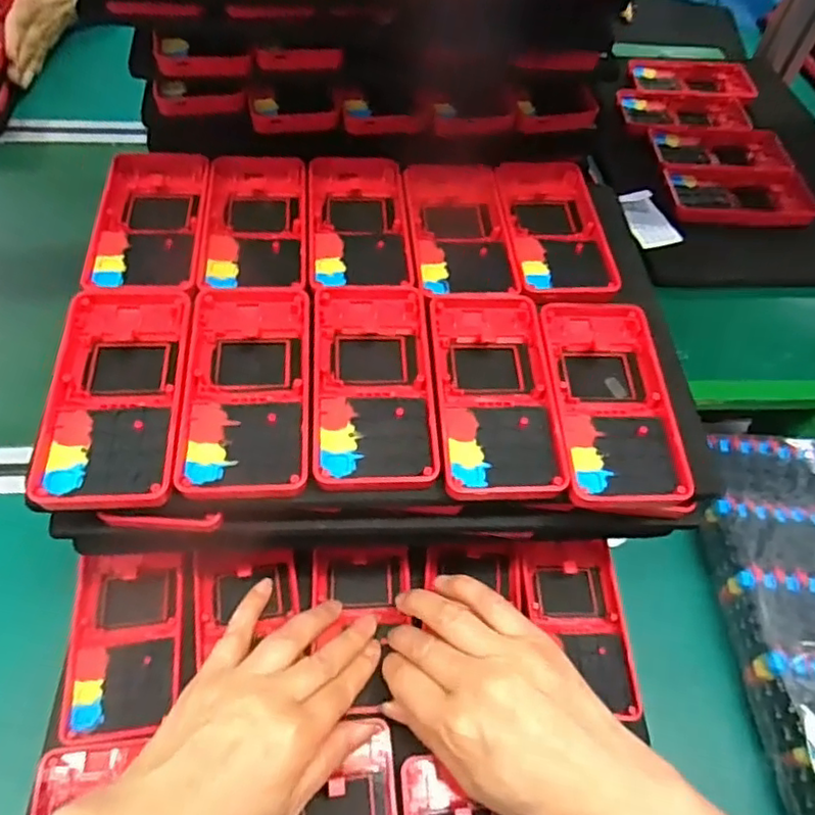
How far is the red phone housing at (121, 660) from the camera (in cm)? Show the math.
Endpoints: (137, 555), (115, 738)
True size ≈ 10.8 cm
Apparent size = √((137 − 115)² + (738 − 555)²) = 184 px
Focal length ≈ 630 px
Distance from the camera = focal length × true size / apparent size = 630 × 10.8 / 184 = 37.0 cm
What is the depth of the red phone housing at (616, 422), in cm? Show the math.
Endpoints: (602, 304), (639, 514)
True size ≈ 11.7 cm
Apparent size = √((639 − 602)² + (514 − 304)²) = 213 px
Distance from the camera = focal length × true size / apparent size = 630 × 11.7 / 213 = 34.6 cm
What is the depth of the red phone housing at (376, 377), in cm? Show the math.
Endpoints: (376, 288), (376, 489)
True size ≈ 10.8 cm
Apparent size = 489 − 288 = 201 px
Distance from the camera = focal length × true size / apparent size = 630 × 10.8 / 201 = 33.9 cm
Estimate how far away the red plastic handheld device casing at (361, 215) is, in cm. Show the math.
Endpoints: (361, 159), (361, 286)
True size ≈ 8.2 cm
Apparent size = 286 − 159 = 127 px
Distance from the camera = focal length × true size / apparent size = 630 × 8.2 / 127 = 40.7 cm
